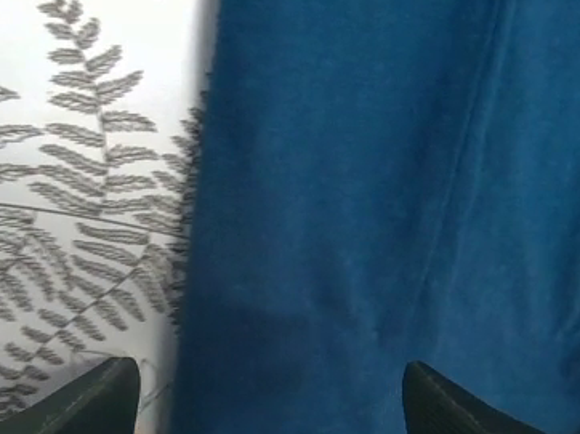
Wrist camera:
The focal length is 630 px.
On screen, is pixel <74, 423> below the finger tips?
Yes.

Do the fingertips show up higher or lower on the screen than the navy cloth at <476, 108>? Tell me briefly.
The fingertips are lower in the photo.

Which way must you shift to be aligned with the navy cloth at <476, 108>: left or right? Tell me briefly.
Easy: right.

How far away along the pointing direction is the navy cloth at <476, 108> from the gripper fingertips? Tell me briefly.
Close to 6.5 centimetres.

